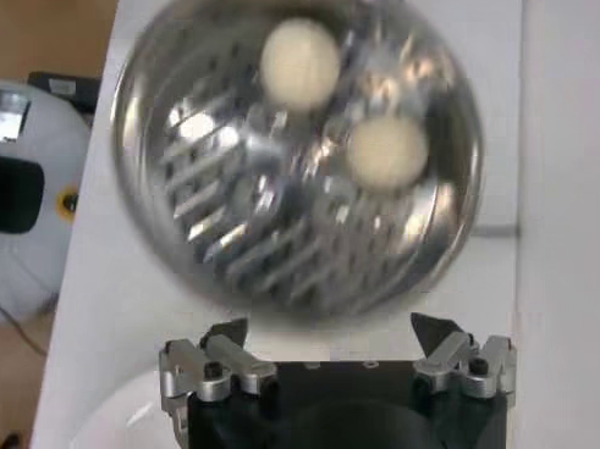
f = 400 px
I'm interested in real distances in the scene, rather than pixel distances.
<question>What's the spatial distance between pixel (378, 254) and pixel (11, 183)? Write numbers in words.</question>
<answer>Eight hundred seventy-three millimetres.</answer>
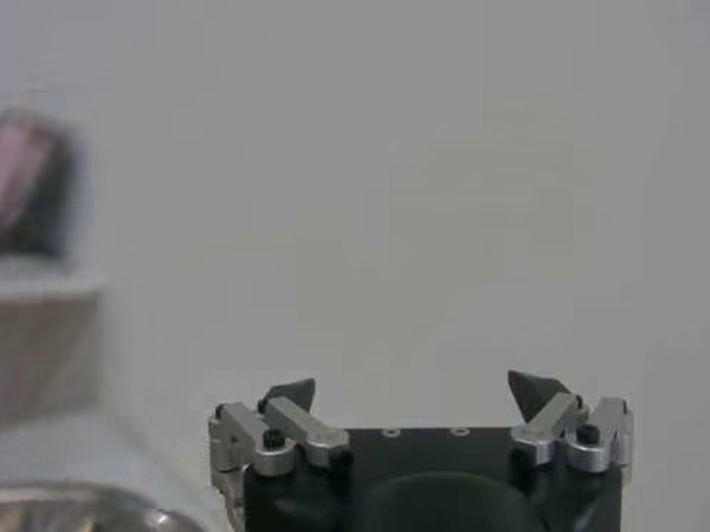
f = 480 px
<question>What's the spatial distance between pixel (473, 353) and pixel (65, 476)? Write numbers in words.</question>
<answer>Six hundred twenty millimetres.</answer>
